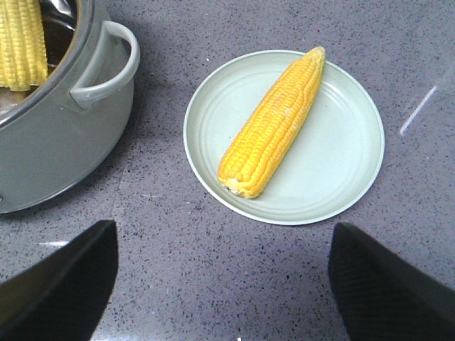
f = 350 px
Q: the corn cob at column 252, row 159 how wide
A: ~4.5cm.
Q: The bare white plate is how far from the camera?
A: ~35.2cm.
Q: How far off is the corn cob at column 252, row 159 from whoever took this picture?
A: ~30.9cm.
